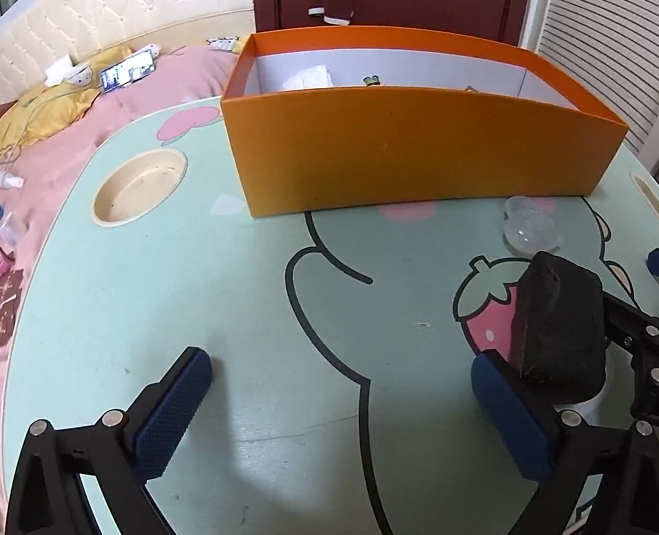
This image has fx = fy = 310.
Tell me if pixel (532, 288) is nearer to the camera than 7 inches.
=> yes
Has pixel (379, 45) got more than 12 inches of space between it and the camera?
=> no
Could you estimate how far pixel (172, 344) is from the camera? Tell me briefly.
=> Maybe 4.6 inches.
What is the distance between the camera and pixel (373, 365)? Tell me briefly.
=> Depth: 4.4 inches.
